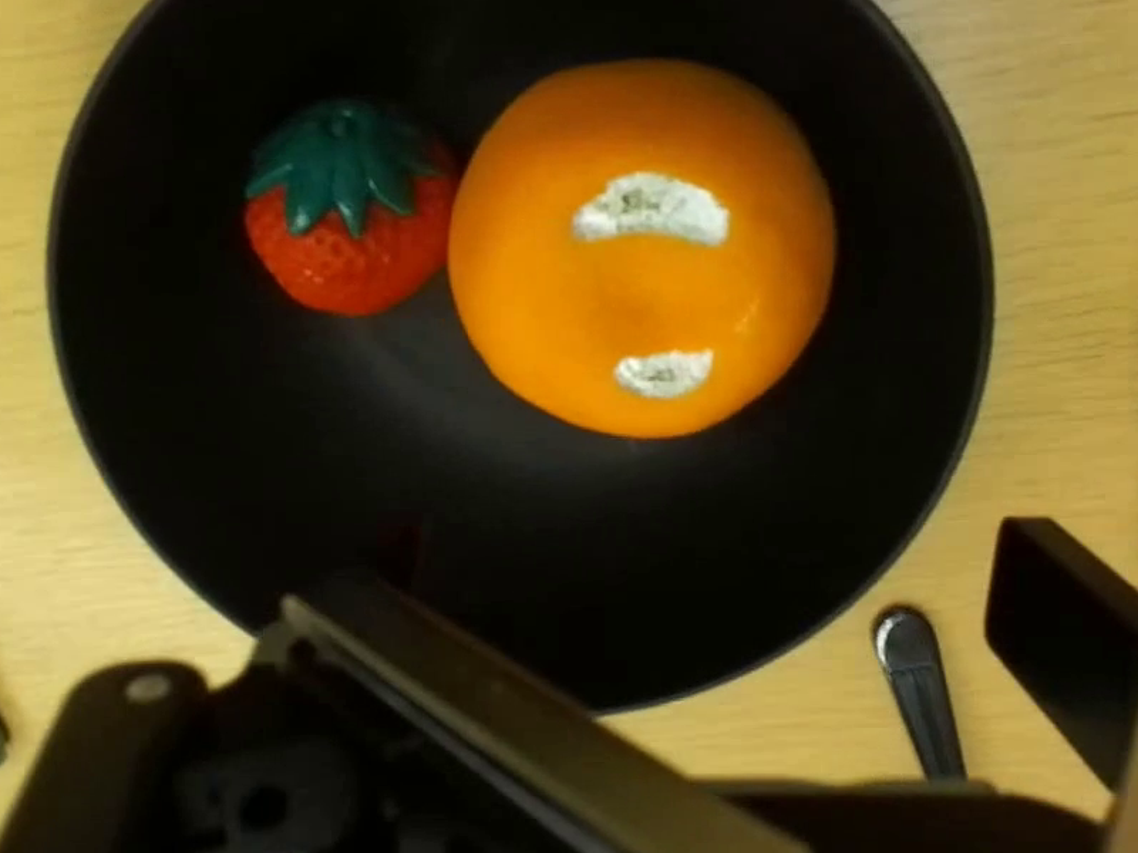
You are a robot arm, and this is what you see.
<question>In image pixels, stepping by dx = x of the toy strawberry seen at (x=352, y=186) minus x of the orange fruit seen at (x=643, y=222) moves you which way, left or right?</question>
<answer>Left.</answer>
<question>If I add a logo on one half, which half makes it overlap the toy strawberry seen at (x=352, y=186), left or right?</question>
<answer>Left.</answer>
